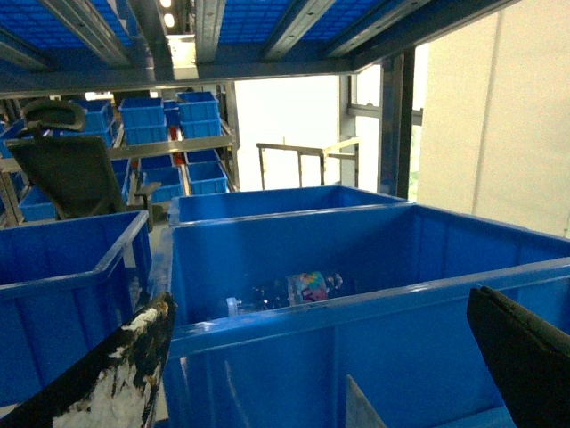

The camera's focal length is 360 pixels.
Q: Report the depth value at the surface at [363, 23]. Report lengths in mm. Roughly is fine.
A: 679mm
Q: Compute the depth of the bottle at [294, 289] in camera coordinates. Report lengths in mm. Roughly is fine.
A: 596mm
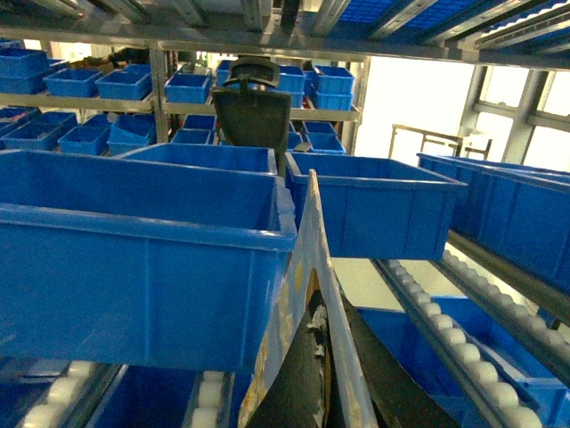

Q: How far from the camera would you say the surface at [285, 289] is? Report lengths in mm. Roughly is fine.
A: 217mm
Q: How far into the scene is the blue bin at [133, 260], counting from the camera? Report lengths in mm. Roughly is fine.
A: 335mm
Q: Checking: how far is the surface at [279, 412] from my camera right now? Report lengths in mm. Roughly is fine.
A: 61mm
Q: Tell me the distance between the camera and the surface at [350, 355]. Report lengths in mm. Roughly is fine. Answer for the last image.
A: 71mm
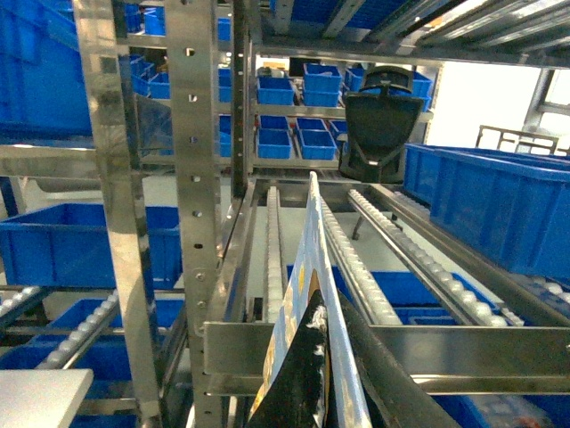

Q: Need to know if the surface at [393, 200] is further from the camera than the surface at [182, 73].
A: yes
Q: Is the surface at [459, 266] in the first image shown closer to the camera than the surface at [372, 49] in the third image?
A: yes
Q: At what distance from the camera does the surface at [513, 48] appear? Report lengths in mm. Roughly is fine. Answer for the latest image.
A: 1079mm
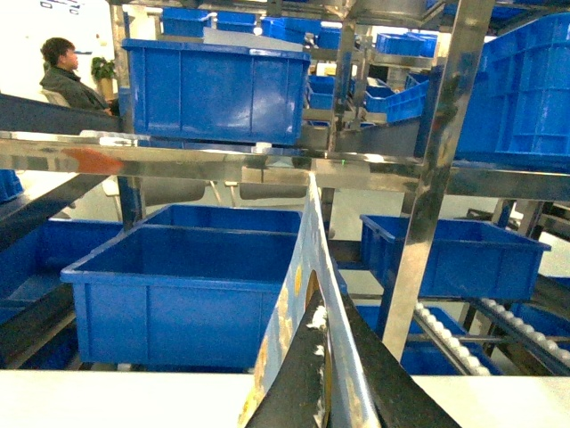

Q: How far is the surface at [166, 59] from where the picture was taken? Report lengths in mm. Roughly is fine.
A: 655mm
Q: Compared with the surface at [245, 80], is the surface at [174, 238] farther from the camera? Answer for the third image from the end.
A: no
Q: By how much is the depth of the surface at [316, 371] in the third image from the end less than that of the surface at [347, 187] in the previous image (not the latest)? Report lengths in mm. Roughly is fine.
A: 1219mm
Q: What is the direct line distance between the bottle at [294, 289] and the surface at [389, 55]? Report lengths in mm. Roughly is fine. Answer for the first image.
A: 517mm
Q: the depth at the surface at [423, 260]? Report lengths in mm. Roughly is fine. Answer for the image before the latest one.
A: 721mm
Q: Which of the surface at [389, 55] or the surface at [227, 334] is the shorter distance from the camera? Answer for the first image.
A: the surface at [227, 334]
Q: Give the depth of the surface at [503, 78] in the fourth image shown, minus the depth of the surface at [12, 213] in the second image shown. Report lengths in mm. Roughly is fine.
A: 171mm
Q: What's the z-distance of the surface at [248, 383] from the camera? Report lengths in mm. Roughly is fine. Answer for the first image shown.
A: 273mm
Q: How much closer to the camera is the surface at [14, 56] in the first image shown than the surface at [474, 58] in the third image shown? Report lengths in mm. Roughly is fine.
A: 481mm
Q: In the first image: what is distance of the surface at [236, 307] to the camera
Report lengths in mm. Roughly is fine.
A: 571mm
